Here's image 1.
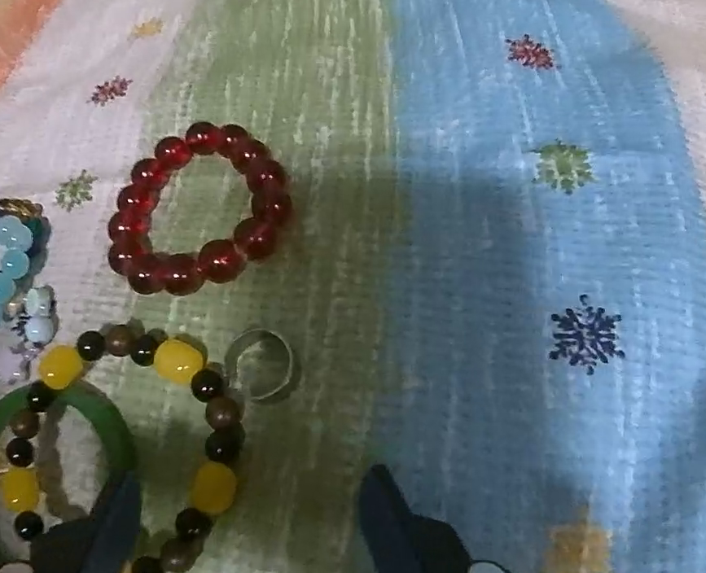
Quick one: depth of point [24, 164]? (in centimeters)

19.9 cm

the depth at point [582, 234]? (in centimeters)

14.6 cm

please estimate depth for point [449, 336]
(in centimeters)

13.8 cm

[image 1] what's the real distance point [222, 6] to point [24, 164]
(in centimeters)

13.0 cm

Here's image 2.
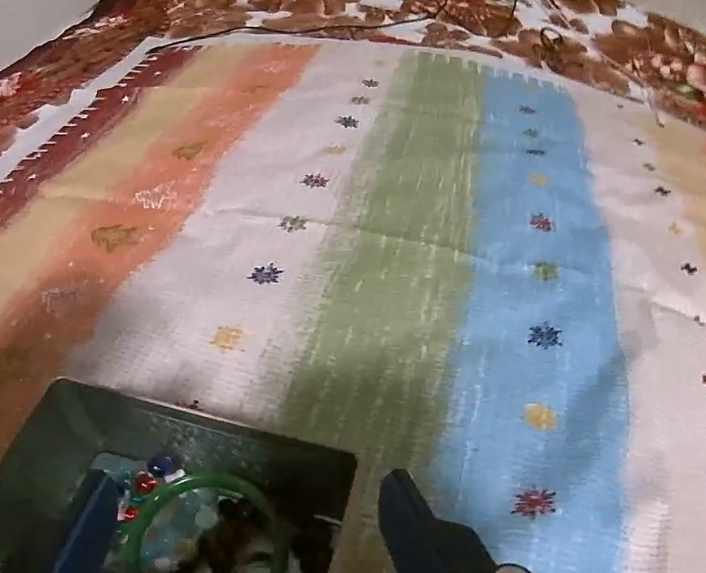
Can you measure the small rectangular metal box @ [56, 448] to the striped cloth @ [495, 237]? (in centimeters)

32.6 cm

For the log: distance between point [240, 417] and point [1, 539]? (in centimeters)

14.2 cm

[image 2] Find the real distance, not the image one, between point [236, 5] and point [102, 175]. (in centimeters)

55.9 cm

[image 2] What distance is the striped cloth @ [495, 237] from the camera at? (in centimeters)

37.4 cm

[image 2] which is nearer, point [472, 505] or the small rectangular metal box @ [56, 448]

the small rectangular metal box @ [56, 448]

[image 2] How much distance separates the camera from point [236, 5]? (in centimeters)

80.7 cm

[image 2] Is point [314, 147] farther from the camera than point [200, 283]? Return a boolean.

true

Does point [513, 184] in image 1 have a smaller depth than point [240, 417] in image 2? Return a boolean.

true

